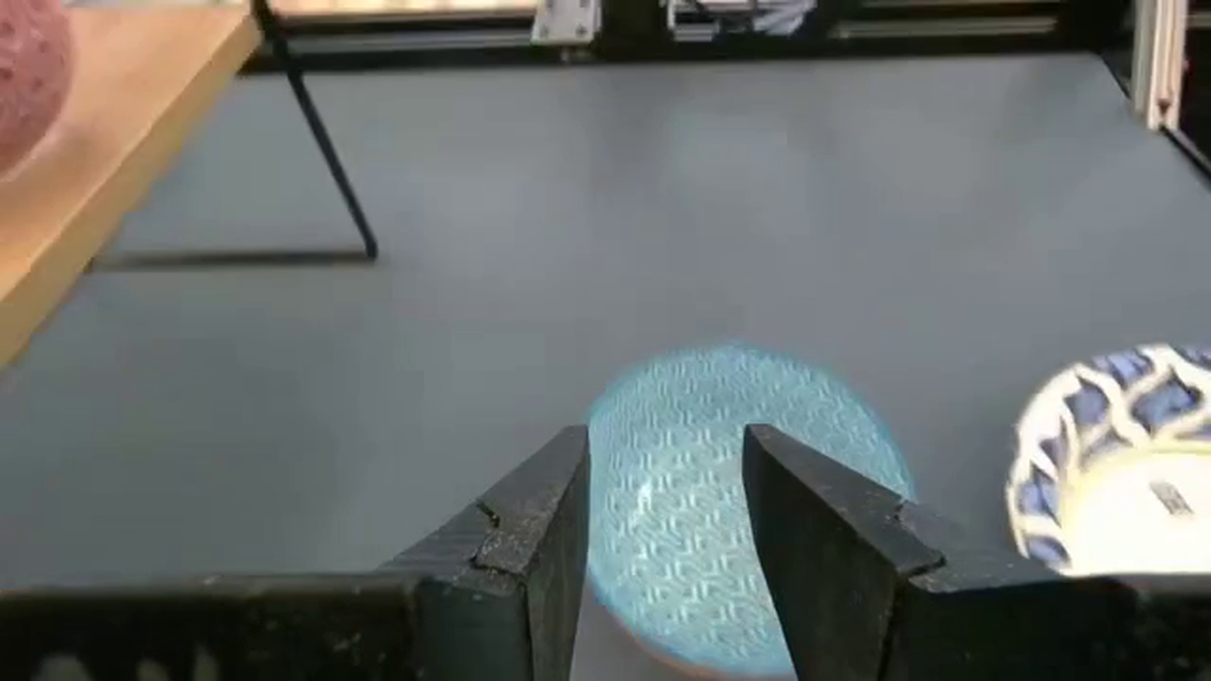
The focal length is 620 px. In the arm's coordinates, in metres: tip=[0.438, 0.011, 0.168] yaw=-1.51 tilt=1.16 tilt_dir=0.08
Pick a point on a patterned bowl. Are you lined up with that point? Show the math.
Patterned bowl: pixel (674, 570)
Spot straight below the gripper: (660, 659)
Error right in the picture ≈ 0.007 m
Error up in the picture ≈ 0.031 m
Picture right, in the arm's axes = (cos(yaw), sin(yaw)) = (cos(-1.51), sin(-1.51)) = (0.061, -0.998)
Picture up, in the arm's axes = (-sin(yaw), cos(yaw)) = (0.998, 0.061)
Move = error right × picture right + error up × picture up = 0.007 × (0.061, -0.998) + 0.031 × (0.998, 0.061) = (0.031, -0.005) m
New position = tip + move = (0.438, 0.011) + (0.031, -0.005) = (0.469, 0.006) m
Distance to move = √(0.031² + (-0.005)²) = 0.031 m
Lined up (within 0.02 m)? 0.031 ≥ 0.02, so no
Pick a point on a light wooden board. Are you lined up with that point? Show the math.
Light wooden board: pixel (161, 55)
Spot straight below the gripper: (660, 659)
Error right in the picture ≈ -0.177 m
Error up in the picture ≈ 0.172 m
Picture right, in the arm's axes = (cos(yaw), sin(yaw)) = (cos(-1.51), sin(-1.51)) = (0.061, -0.998)
Picture up, in the arm's axes = (-sin(yaw), cos(yaw)) = (0.998, 0.061)
Move = error right × picture right + error up × picture up = -0.177 × (0.061, -0.998) + 0.172 × (0.998, 0.061) = (0.161, 0.187) m
New position = tip + move = (0.438, 0.011) + (0.161, 0.187) = (0.599, 0.198) m
Distance to move = √(0.161² + 0.187²) = 0.247 m
Lined up (within 0.02 m)? 0.247 ≥ 0.02, so no
